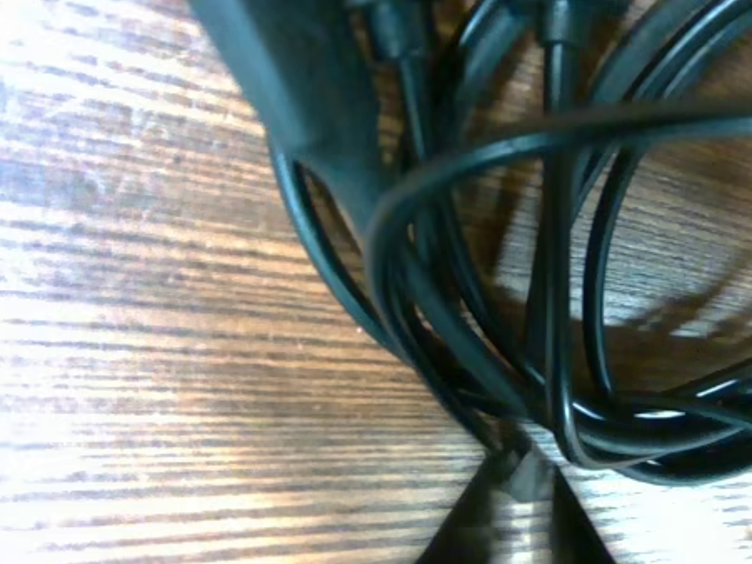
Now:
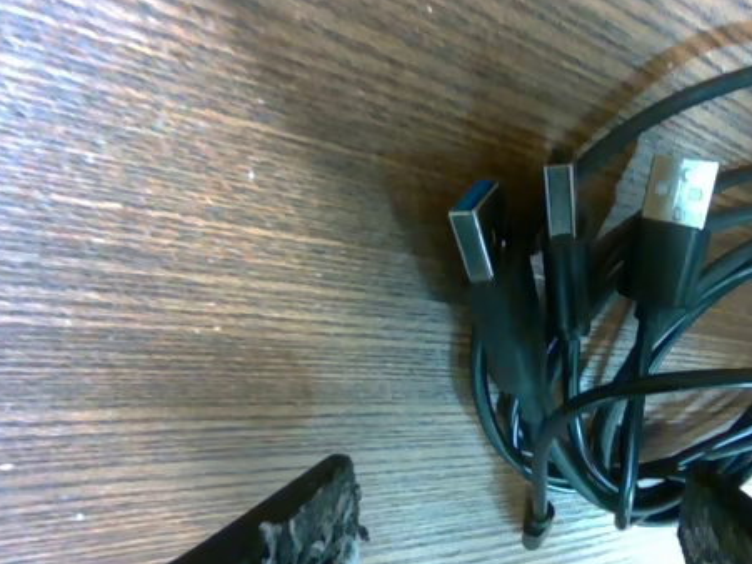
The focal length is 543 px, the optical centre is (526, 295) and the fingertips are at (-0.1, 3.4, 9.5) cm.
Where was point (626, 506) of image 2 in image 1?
[562, 416]
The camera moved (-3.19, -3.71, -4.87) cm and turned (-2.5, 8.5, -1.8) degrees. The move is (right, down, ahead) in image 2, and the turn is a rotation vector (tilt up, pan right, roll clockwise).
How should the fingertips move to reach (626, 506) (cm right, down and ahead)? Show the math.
In image 1: (562, 416)
Lens distortion: small
Without the rotation = (562, 416) rotated by (2.5, -8.5, 1.8) degrees = (478, 391)
Shift in x = 478 - 626 = -148 px
Pixels from centre = 478 - 526 = -48 px
Depth = (focal length * move right - pixels from centre * move ahead) / shift = (543 * (-3.19) - (-48) * (-4.87)) / (-148) = (-1732.17 - 233.76) / (-148) = -1965.93 / (-148) = 13.3 cm
Right of the camera = (x - centre x) * depth / focal length = (626 - 526) * 13.3 / 543 = 2.4 cm
Down from the camera = (y - centre y) * depth / focal length = (506 - 295) * 13.3 / 543 = 5.2 cm
Offset = (right, down, depth) - fingertips = (2.4, 5.2, 13.3) - (-0.1, 3.4, 9.5) = (2.5, 1.8, 3.8) cm
Is that point where the fingertips would close? no
